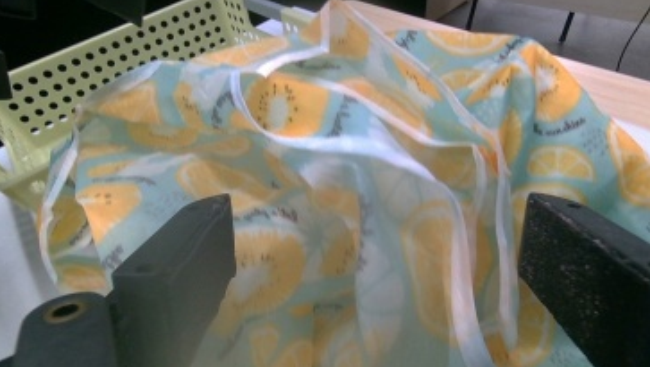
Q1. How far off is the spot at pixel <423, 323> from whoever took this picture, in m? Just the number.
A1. 0.13

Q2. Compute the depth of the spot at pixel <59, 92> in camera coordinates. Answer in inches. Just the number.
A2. 17

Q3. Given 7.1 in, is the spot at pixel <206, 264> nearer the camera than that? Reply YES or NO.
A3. YES

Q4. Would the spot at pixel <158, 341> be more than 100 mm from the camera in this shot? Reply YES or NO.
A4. NO

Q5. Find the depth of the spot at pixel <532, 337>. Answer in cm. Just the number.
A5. 19

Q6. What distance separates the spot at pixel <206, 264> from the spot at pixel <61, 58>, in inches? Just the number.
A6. 18

